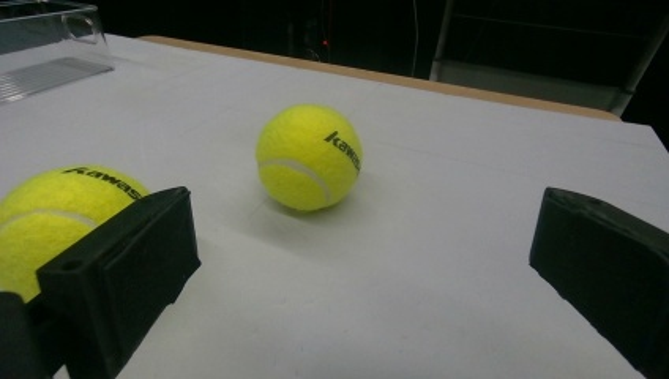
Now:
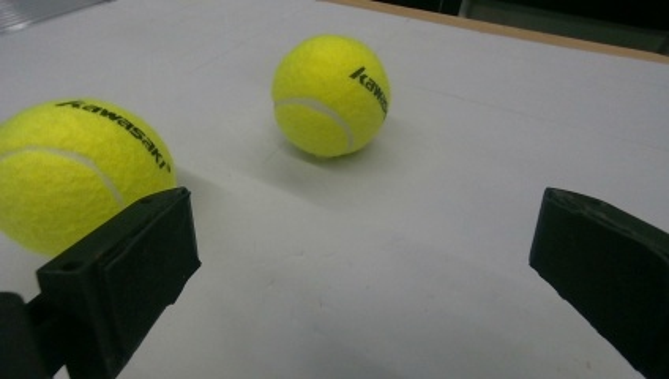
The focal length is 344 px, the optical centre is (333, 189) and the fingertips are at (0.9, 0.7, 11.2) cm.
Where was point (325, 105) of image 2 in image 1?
[303, 164]
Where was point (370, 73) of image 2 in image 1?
[342, 136]
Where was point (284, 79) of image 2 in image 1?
[267, 143]
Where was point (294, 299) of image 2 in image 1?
[276, 345]
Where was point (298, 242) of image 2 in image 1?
[281, 291]
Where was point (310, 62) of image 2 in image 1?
[289, 128]
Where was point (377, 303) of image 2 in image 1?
[355, 346]
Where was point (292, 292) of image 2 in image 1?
[274, 339]
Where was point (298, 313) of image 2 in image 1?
[280, 359]
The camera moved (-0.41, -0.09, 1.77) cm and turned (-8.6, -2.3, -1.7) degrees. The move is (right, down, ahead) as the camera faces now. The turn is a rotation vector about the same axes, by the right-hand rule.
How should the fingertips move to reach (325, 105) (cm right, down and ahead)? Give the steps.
Match in image 1: (303, 164)
Lens distortion: small
Corrected for the turn = (303, 164) rotated by (8.6, 2.3, 1.7) degrees = (318, 111)
Disparity in x = 318 - 325 = -7 px, too small to triangulate
Estimated depth: about 16.5 cm
Right of the camera = (x - centre x) * depth / focal length = (325 - 333) * 16.5 / 344 = -0.4 cm
Down from the camera = (y - centre y) * depth / focal length = (105 - 189) * 16.5 / 344 = -4.0 cm
Offset = (right, down, depth) - fingertips = (-0.4, -4.0, 16.5) - (0.9, 0.7, 11.2) = (-1.3, -4.7, 5.3) cm
Between the fingers? no
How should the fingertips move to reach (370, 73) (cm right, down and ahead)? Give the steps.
Match in image 1: (342, 136)
Lens distortion: small
Corrected for the turn = (342, 136) rotated by (8.6, 2.3, 1.7) degrees = (359, 82)
Disparity in x = 359 - 370 = -11 px
Pixels from centre = 359 - 333 = 26 px
Depth = (focal length * move right - pixels from centre * move ahead) / disparity = (344 * (-0.41) - 26 * 1.77) / (-11) = (-141.04 - 46.02) / (-11) = -187.06 / (-11) = 17.0 cm
Right of the camera = (x - centre x) * depth / focal length = (370 - 333) * 17.0 / 344 = 1.8 cm
Down from the camera = (y - centre y) * depth / focal length = (73 - 189) * 17.0 / 344 = -5.7 cm
Offset = (right, down, depth) - fingertips = (1.8, -5.7, 17.0) - (0.9, 0.7, 11.2) = (0.9, -6.4, 5.8) cm
Between the fingers? no
